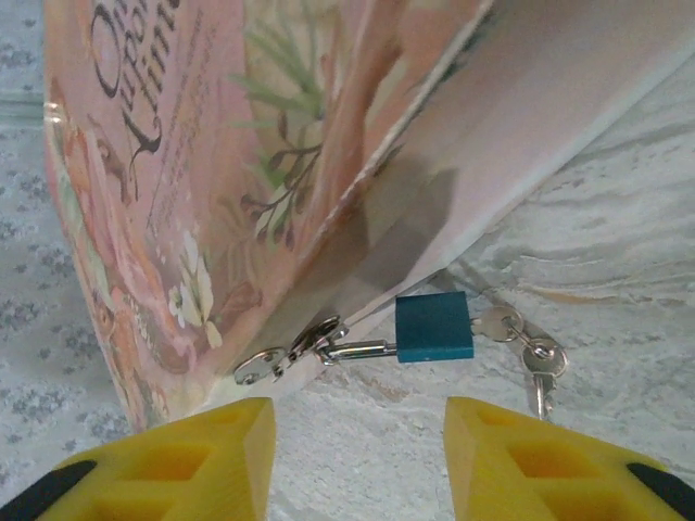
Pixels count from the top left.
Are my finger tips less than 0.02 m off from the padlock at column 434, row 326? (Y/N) N
